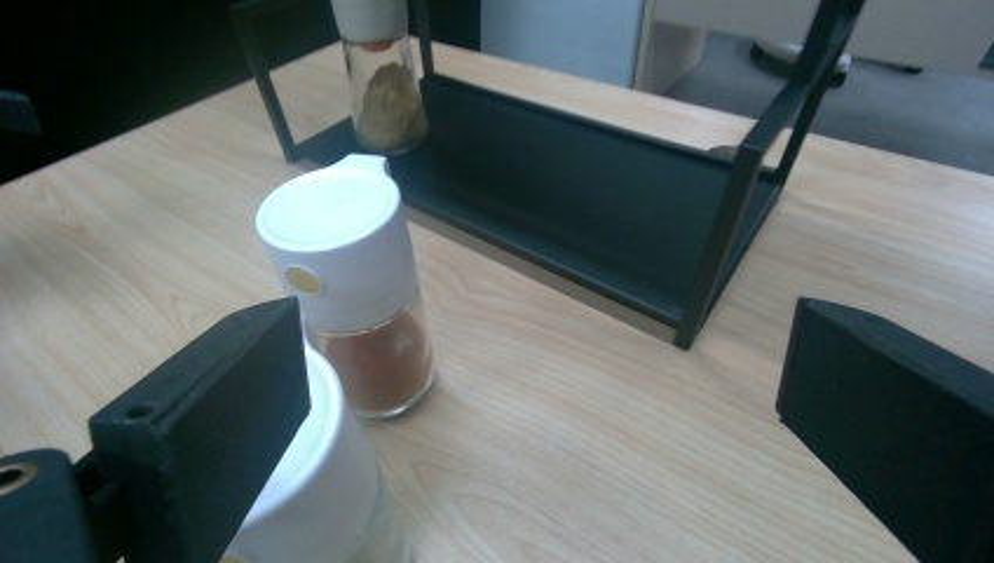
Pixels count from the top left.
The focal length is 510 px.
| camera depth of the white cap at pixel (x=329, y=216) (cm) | 23.1 |
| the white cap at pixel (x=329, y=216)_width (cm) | 6.1 |
